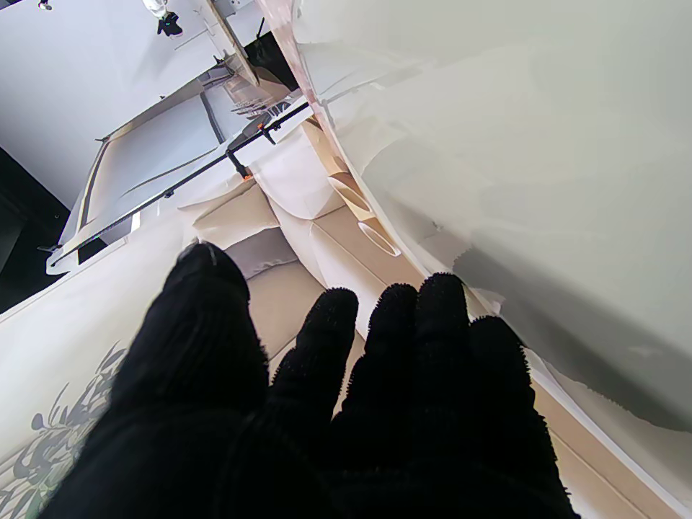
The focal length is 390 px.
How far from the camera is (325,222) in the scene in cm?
66.7

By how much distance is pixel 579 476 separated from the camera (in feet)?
1.123

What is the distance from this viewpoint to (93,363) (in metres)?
0.701

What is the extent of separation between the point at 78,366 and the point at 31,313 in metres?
0.350

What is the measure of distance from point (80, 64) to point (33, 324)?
2093mm

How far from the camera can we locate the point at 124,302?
80.3cm

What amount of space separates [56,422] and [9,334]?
419 mm

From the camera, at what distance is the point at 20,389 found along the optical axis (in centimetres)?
73.1

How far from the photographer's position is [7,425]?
2.204 ft

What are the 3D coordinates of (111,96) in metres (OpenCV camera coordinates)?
(-1.473, -1.020, 2.398)

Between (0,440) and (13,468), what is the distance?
9.6 centimetres

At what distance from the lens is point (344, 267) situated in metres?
0.581

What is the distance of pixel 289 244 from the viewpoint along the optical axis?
68.5 cm

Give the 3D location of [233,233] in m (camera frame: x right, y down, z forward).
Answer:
(-0.239, -0.055, 0.828)

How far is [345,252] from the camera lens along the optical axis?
60.2 cm

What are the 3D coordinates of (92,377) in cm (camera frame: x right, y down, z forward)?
(-45.3, 21.0, 67.5)
